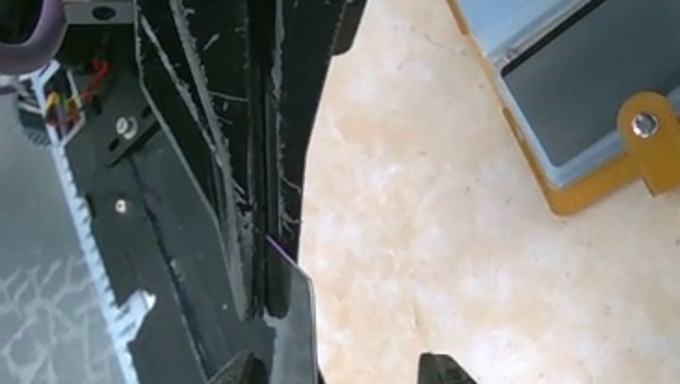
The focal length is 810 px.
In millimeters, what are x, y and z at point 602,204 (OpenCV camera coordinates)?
(112, 6, 338)

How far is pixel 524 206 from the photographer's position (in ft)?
1.182

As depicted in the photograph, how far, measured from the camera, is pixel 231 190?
17.9cm

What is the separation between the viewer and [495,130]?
0.374 meters

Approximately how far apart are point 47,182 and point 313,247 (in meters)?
0.244

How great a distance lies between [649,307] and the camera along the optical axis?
320 mm

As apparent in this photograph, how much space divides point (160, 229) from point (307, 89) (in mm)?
339

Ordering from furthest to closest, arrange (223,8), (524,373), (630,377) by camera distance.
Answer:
1. (524,373)
2. (630,377)
3. (223,8)

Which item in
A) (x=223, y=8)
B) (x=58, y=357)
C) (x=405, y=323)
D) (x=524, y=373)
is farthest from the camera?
(x=58, y=357)

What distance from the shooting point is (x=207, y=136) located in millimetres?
201

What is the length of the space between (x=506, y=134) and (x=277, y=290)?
21.0 centimetres

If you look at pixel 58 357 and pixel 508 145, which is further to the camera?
pixel 58 357

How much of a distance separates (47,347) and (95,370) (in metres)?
0.055

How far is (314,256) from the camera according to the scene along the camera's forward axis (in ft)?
1.408

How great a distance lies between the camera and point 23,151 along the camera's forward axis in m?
0.599

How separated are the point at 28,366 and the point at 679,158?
451 mm

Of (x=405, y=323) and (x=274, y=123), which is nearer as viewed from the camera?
(x=274, y=123)

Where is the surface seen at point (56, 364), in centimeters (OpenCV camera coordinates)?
(-19.1, 11.7, 54.1)

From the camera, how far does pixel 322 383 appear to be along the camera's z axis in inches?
16.31

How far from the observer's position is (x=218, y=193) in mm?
206

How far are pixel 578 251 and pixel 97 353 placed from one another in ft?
1.057

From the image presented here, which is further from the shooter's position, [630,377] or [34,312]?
[34,312]

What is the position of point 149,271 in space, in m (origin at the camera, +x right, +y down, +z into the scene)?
(-0.117, 0.050, 0.497)
